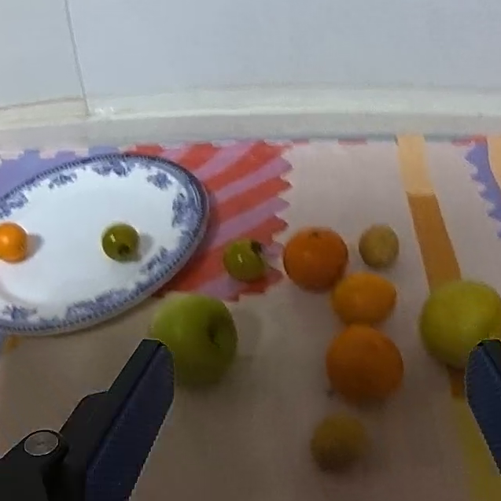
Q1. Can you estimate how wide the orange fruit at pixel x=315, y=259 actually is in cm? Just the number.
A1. 4.0

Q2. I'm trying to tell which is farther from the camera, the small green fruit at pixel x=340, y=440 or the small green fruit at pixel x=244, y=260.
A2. small green fruit at pixel x=244, y=260

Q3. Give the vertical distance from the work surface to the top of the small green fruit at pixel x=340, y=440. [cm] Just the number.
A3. 2.2

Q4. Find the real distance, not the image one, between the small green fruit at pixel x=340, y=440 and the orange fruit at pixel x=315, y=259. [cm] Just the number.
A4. 12.1

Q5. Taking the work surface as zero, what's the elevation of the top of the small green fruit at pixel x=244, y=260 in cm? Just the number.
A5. 2.3

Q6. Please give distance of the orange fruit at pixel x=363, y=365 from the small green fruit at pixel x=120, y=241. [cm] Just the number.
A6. 19.0

